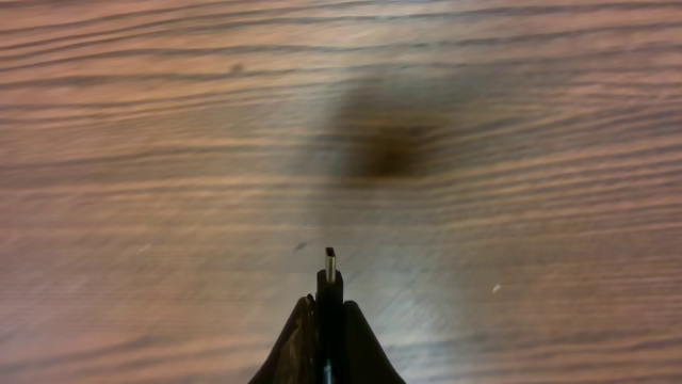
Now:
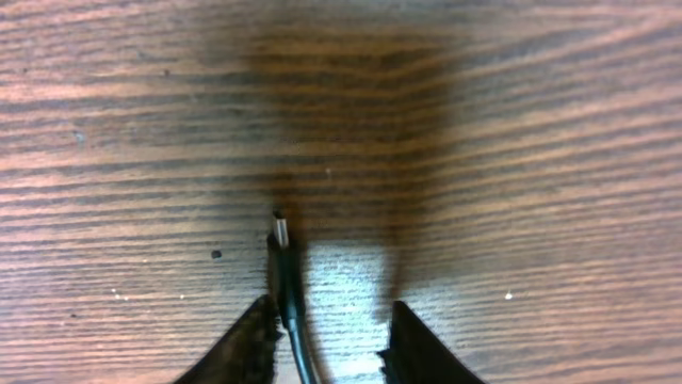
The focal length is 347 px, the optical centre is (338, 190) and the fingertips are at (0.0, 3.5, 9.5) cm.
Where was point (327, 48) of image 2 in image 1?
[377, 123]
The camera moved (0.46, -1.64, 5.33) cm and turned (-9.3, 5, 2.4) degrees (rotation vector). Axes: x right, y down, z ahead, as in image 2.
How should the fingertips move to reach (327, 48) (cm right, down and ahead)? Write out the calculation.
In image 1: (377, 123)
Lens distortion: small, but the shift is too small to rely on once the turn is undone
Depth ≈ 7.5 cm
Right of the camera = (x - centre x) · depth / focal length = (327 - 338) · 7.5 / 347 = -0.2 cm
Down from the camera = (y - centre y) · depth / focal length = (48 - 190) · 7.5 / 347 = -3.1 cm
Offset = (right, down, depth) - fingertips = (-0.2, -3.1, 7.5) - (0.0, 3.5, 9.5) = (-0.2, -6.6, -2.0) cm
Between the fingers? no
